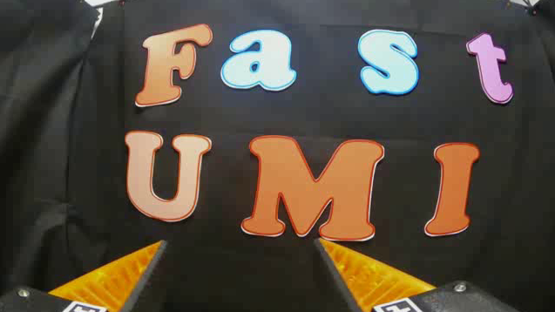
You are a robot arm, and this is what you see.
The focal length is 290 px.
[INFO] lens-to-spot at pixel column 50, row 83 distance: 28.8 inches
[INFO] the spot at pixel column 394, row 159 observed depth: 27.9 inches
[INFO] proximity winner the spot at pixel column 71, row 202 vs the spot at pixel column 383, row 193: The spot at pixel column 383, row 193
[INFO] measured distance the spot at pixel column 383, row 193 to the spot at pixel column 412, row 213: 4.2 inches
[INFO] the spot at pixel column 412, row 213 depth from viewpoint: 27.3 inches
